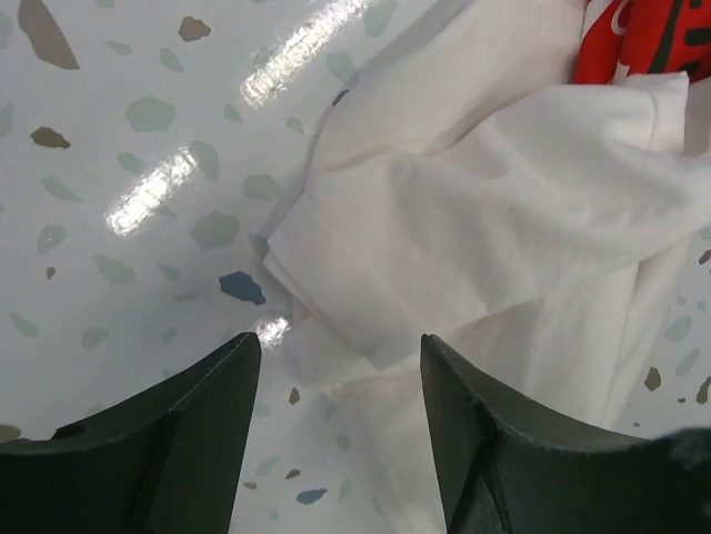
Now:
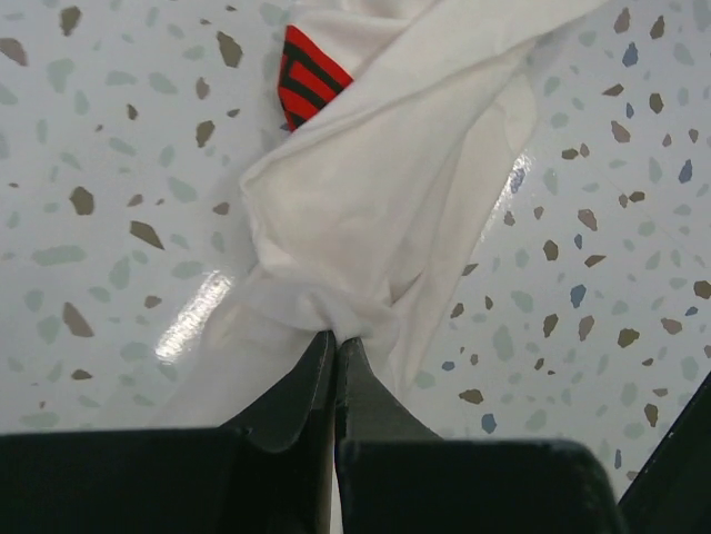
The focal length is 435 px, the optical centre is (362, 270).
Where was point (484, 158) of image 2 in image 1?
out of view
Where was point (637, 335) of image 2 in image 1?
out of view
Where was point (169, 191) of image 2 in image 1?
out of view
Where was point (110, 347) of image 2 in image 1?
[108, 98]
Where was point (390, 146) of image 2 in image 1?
out of view
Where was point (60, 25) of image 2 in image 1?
out of view
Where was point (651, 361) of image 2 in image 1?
out of view
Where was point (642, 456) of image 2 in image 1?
out of view
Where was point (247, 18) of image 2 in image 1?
out of view
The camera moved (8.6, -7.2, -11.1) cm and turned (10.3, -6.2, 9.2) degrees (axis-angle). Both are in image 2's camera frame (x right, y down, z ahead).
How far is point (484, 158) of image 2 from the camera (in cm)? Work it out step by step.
Same point in image 1: out of view, so can't triangulate
Estimated depth ≈ 30.7 cm
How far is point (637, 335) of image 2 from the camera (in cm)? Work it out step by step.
Same point in image 1: out of view, so can't triangulate
Estimated depth ≈ 34.6 cm
